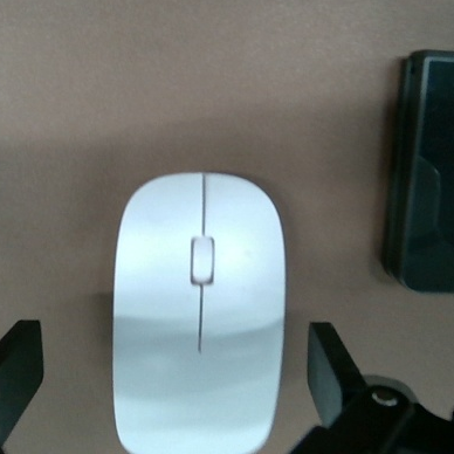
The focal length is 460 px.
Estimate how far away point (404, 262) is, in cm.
15.4
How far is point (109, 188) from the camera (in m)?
0.159
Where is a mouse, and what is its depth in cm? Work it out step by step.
Position in the image: (201, 249)
Edges: (114, 313), (283, 313)
Size in the image = 283 - 114 = 169 px
True size ≈ 5.3 cm
Distance = focal length * true size / size in the image = 460 * 5.3 / 169 = 14.4 cm
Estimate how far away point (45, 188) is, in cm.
15.8
